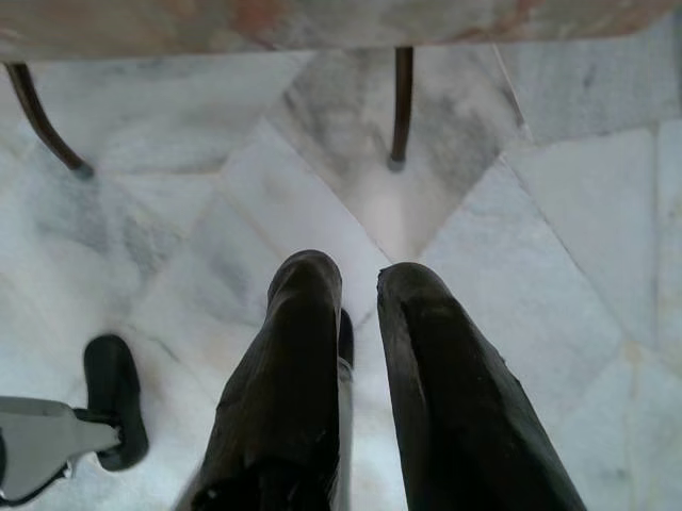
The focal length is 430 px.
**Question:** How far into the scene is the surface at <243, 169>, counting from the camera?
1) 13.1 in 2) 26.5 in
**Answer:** 2

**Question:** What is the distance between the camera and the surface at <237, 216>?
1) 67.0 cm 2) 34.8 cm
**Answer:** 1

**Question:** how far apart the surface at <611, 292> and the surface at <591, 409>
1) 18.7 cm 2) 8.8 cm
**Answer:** 1

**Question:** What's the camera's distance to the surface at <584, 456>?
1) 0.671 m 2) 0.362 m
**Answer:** 1

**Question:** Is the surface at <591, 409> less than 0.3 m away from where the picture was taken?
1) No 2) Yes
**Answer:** 1

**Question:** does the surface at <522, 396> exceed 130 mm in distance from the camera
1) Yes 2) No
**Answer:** 2

